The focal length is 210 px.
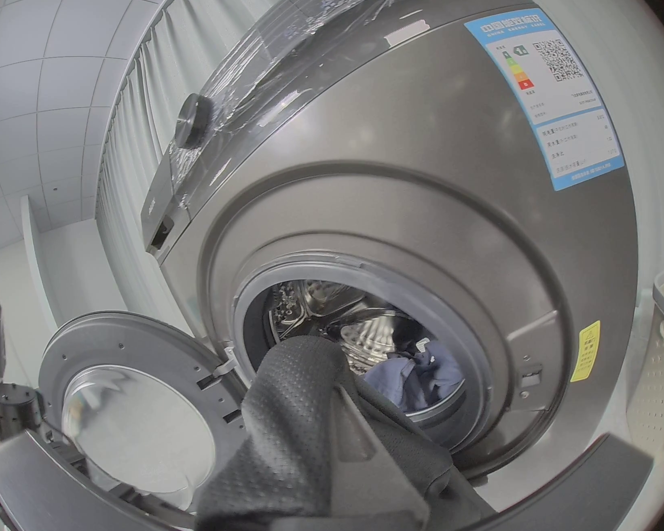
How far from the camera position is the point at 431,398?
1.047 feet

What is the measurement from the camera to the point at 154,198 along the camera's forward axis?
25.2 cm

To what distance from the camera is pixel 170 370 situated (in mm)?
246

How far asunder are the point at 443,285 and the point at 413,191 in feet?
0.218

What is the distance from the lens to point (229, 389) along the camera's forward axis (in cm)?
28.7

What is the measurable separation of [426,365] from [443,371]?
0.097 meters

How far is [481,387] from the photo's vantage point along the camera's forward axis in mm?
138

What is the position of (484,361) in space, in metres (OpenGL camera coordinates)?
(0.118, -0.072, -0.133)

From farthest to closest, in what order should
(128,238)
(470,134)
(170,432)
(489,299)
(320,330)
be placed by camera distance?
1. (128,238)
2. (320,330)
3. (170,432)
4. (489,299)
5. (470,134)

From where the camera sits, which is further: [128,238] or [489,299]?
[128,238]

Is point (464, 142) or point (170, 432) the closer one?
point (464, 142)

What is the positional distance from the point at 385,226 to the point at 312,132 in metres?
0.081

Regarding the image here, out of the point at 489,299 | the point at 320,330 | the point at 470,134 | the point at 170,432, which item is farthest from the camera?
the point at 320,330

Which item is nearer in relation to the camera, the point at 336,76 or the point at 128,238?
the point at 336,76

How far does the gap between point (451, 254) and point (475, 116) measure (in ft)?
0.274

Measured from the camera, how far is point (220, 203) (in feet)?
0.613

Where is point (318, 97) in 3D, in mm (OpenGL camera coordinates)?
(-7, 112, -118)

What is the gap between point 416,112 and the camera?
10.1 cm

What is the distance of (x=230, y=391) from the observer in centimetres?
28.5

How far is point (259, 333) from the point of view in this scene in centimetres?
30.5

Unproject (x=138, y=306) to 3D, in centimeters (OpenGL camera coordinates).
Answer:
(-251.3, -52.9, -204.2)

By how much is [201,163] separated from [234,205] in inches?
2.32

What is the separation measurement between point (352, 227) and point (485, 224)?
0.288ft
